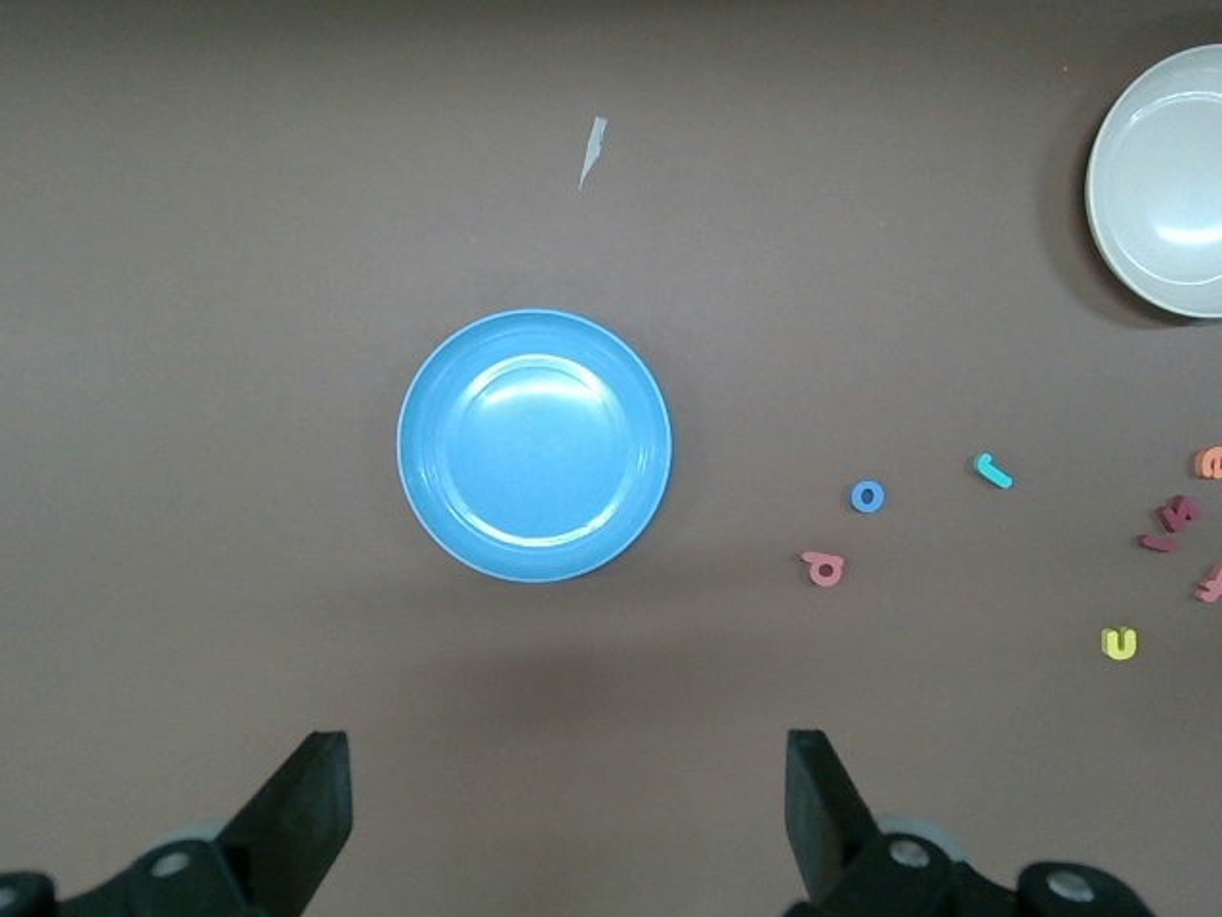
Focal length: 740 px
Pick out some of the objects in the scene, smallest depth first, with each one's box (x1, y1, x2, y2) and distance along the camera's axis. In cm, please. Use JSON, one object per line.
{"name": "blue plate", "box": [397, 309, 672, 583], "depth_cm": 55.3}
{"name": "white plate", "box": [1086, 46, 1222, 317], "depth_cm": 55.7}
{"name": "blue letter o", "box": [850, 480, 886, 514], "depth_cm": 57.0}

